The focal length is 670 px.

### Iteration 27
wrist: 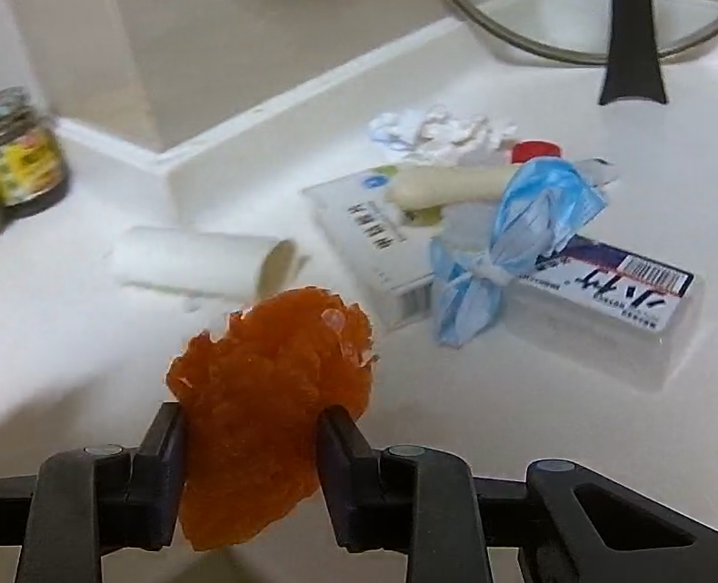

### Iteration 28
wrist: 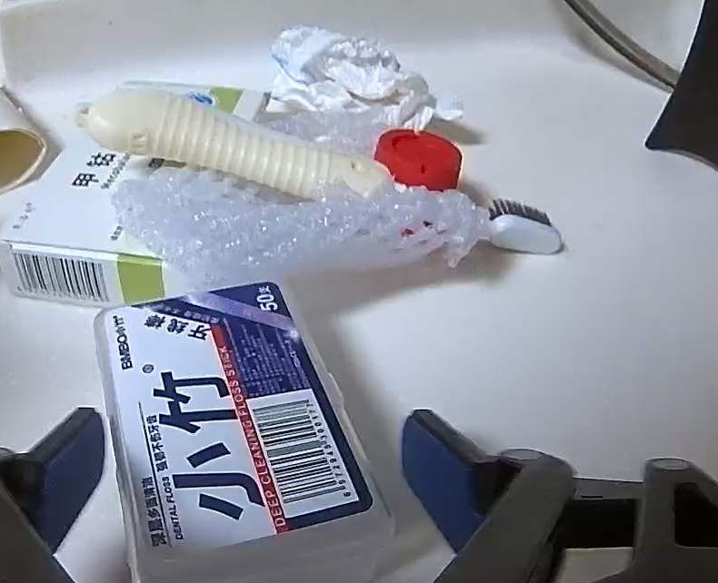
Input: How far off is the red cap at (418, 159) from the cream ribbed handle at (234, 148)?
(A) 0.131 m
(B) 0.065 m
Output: B
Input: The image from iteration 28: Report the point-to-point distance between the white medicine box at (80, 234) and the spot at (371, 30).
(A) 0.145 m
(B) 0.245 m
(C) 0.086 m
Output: B
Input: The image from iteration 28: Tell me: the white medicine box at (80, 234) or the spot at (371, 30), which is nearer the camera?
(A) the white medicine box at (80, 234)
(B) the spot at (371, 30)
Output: A
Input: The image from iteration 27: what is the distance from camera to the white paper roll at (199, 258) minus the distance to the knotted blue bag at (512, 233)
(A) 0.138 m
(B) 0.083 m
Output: B
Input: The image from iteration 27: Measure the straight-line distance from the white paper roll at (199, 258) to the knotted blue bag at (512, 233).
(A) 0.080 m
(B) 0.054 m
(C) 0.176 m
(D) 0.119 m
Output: C
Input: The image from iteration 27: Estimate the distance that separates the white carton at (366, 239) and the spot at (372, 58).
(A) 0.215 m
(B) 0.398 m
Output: A
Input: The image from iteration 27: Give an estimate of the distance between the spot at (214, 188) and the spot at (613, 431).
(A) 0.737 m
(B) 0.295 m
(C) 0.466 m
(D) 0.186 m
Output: B
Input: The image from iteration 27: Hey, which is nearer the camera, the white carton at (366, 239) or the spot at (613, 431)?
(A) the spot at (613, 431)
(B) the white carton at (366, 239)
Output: A
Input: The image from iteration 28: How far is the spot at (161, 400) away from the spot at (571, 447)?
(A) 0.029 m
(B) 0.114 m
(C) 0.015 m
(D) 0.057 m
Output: B
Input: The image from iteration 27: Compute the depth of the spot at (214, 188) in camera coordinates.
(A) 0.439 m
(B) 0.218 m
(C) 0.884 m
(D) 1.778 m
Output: A
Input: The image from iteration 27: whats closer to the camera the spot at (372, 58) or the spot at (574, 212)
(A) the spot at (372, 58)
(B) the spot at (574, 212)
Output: B
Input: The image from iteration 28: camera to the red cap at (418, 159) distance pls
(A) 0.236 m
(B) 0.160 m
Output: A
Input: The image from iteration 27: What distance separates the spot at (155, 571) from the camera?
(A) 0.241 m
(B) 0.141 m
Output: A
